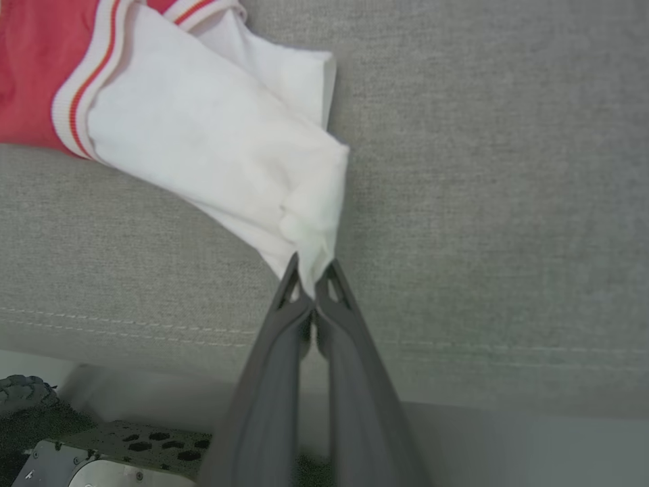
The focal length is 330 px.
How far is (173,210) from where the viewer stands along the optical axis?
0.489ft

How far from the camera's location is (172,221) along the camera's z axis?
149 mm

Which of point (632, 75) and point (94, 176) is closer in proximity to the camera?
point (632, 75)

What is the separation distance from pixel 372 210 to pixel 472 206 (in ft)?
0.122

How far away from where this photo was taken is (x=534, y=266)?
124 mm

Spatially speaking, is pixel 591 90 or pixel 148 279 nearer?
pixel 591 90

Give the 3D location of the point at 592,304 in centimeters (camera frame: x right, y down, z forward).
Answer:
(9.6, 2.2, 12.0)

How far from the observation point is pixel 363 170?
5.25 inches

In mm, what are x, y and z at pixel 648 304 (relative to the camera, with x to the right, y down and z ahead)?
(114, 22, 116)

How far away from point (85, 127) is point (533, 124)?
17.9 cm

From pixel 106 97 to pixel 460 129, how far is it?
144mm

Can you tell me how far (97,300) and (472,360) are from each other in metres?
0.172

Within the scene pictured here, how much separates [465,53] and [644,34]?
62mm

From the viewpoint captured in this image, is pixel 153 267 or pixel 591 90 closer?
pixel 591 90

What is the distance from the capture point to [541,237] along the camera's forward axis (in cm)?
12.3

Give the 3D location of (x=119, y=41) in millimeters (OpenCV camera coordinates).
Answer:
(-85, -84, 130)

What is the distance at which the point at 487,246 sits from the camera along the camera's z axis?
12.6 cm

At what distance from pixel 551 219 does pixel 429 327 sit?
0.193 feet

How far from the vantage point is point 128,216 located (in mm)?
154

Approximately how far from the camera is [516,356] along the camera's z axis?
125mm

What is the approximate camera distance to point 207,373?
14.7 cm
